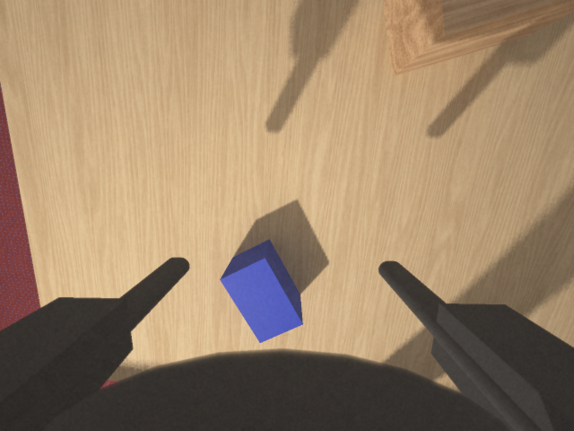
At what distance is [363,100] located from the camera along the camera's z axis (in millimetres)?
192

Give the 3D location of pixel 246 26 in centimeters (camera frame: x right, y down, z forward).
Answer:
(-3.2, -14.6, 18.0)

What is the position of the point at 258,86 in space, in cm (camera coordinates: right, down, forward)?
(-2.3, -10.5, 19.0)

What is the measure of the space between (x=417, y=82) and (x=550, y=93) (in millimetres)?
109

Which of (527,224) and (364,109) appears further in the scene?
(527,224)

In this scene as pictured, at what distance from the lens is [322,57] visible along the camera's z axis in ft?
0.606

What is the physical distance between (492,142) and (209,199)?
0.822ft

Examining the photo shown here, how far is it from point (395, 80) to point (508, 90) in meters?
0.093

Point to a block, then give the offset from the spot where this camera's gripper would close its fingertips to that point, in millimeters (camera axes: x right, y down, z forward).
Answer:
[264,291], offset (-17, 31, 51)

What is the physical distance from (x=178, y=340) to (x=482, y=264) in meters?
0.316

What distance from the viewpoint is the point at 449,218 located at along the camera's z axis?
0.702ft

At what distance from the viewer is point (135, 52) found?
185 mm

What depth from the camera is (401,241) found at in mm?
220

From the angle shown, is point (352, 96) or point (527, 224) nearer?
point (352, 96)

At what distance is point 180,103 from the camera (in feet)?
0.634

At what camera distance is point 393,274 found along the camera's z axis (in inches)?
4.62

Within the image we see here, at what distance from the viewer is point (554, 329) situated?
240mm
